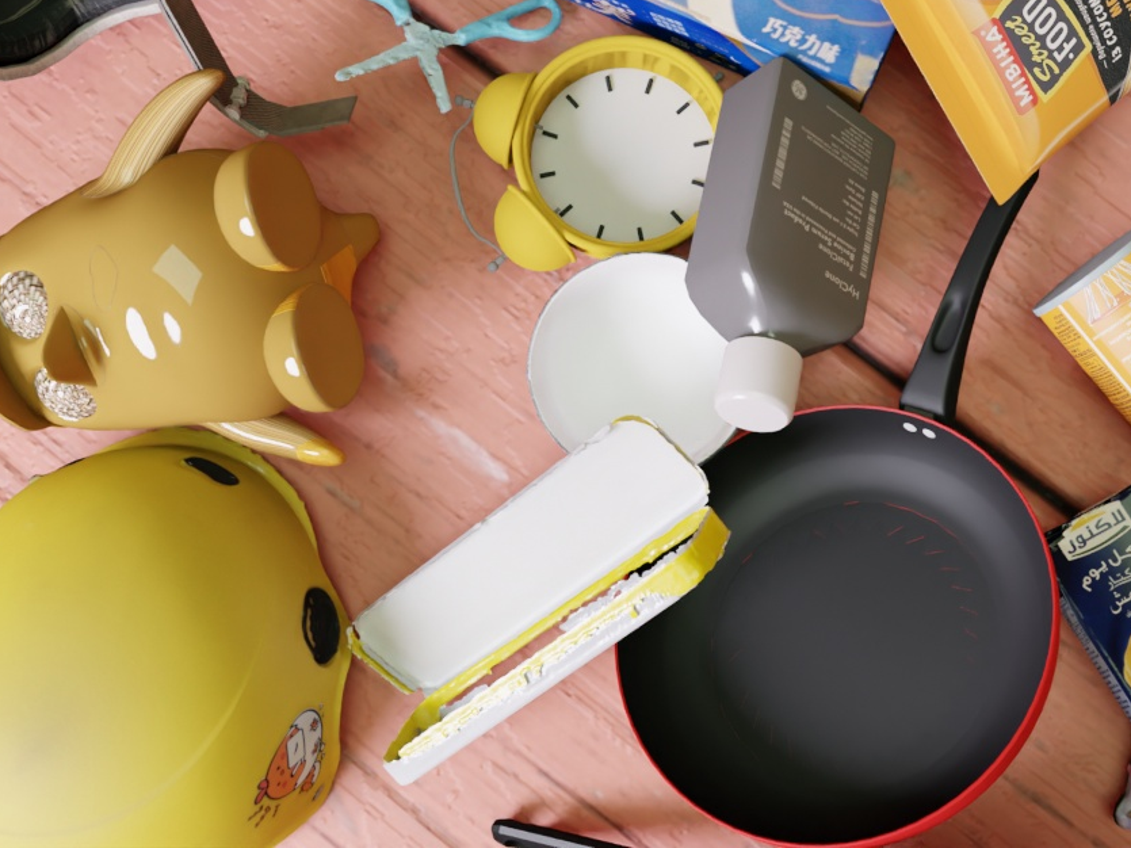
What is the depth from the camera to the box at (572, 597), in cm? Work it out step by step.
Edge pixels: (386, 766), (724, 525)
True span parallel to the image plane: about 19.8 cm
Span in pixels = sqrt((724 - 386)^2 + (766 - 525)^2) = 415 px
Focal length: about 1240 px
Distance from the camera = focal length * true span / span in pixels = 1240 * 19.8 / 415 = 59.2 cm
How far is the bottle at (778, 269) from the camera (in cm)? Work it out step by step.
Edge pixels: (818, 80), (747, 432)
True span parallel to the image plane: about 17.1 cm
Span in pixels = sqrt((818 - 747)^2 + (432 - 80)^2) = 359 px
Distance from the camera = focal length * true span / span in pixels = 1240 * 17.1 / 359 = 59.1 cm
